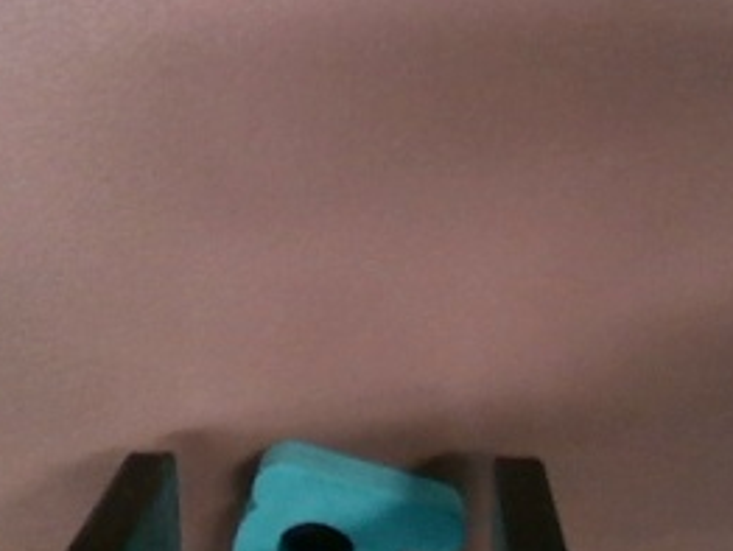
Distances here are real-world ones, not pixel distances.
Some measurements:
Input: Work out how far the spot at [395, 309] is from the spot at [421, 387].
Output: 13 millimeters
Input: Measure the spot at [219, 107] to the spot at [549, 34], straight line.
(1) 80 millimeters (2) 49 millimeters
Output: 2
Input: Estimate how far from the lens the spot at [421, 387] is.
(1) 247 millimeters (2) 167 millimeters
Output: 2
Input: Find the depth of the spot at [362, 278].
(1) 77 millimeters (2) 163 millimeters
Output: 2
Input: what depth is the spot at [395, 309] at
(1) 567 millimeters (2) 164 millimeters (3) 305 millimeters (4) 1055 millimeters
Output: 2
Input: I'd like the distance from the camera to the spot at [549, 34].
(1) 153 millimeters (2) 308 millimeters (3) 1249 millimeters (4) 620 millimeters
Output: 1
